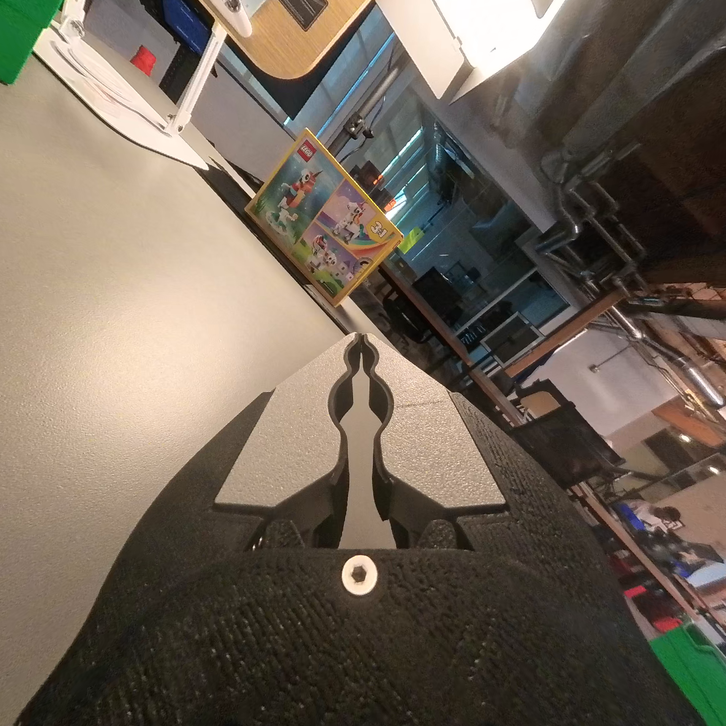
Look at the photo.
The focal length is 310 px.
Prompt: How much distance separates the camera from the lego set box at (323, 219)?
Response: 0.43 m

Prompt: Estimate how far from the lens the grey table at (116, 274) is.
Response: 0.18 m

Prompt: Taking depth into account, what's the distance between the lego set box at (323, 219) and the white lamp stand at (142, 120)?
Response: 0.25 m

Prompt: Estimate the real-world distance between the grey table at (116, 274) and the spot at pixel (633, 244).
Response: 5.43 m

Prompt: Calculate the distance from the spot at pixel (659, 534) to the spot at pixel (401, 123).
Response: 6.03 m

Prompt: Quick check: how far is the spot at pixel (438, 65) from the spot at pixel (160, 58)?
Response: 2.94 m

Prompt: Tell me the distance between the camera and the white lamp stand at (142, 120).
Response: 0.38 m

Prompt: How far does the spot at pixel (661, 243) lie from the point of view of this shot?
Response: 3.79 m

